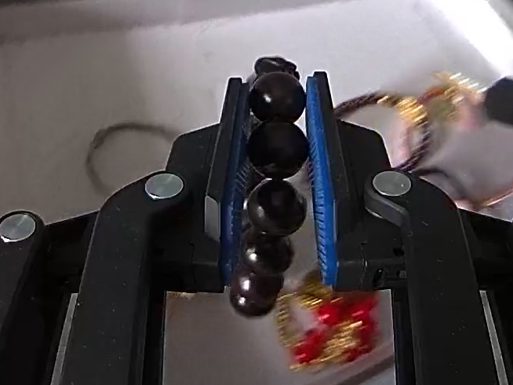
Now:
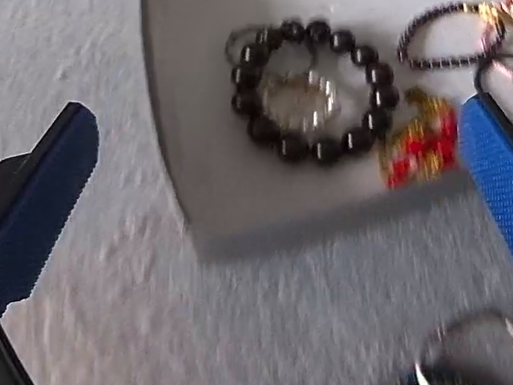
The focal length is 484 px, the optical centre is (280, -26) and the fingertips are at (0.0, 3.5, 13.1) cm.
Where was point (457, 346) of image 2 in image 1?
out of view
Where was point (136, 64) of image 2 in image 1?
out of view
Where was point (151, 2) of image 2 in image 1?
out of view
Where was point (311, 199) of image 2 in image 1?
[196, 378]
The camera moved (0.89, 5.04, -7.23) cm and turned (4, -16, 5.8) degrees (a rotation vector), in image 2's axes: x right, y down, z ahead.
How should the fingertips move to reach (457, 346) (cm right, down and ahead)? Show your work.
In image 1: out of view, so can't triangulate
Estimated depth: about 13.0 cm
Right of the camera: about 6.5 cm
Down from the camera: about 13.7 cm
Offset = (right, down, depth) - fingertips = (6.5, 13.7, 13.0) - (0.0, 3.5, 13.1) = (6.5, 10.2, -0.1) cm
Between the fingers? no
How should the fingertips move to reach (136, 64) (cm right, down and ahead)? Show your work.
In image 1: out of view, so can't triangulate
Estimated depth: about 24.5 cm
Right of the camera: about -7.6 cm
Down from the camera: about 4.8 cm
Offset = (right, down, depth) - fingertips = (-7.6, 4.8, 24.5) - (0.0, 3.5, 13.1) = (-7.6, 1.3, 11.4) cm
Between the fingers? no
